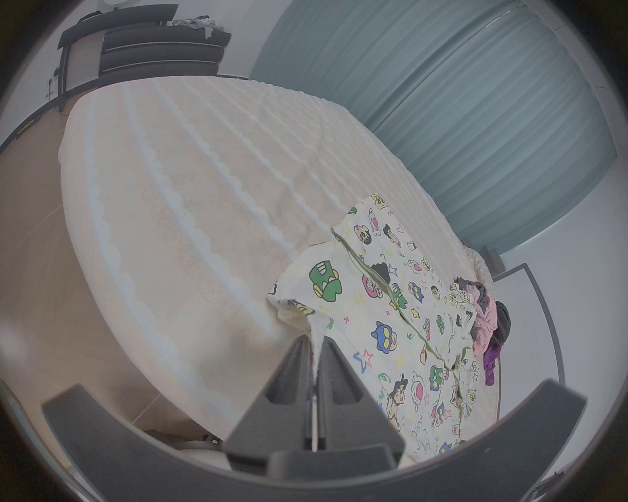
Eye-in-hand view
**between the spot at pixel 266,253 and the spot at pixel 336,212 which is further from camera**
It would be the spot at pixel 336,212.

**Guess how far the spot at pixel 417,389 is from the lens. Measure in millimeters.**
It's about 183mm away.

**Give the 3D distance separating the spot at pixel 417,389 and the spot at pixel 435,243. Measure in millimeters.**
About 552mm.

**What depth would a depth sensor at the camera report for the spot at pixel 243,270 (millimeters)?**
Its depth is about 152mm.

**What depth would a depth sensor at the camera report for the spot at pixel 396,312 (millimeters)?**
Roughly 230mm.

**I'd like the distance from the camera to the spot at pixel 435,243. Measure in millimeters.**
The camera is 568mm from the spot at pixel 435,243.

**Tell me if the spot at pixel 379,365 is nearer to the camera than 300mm.**
Yep

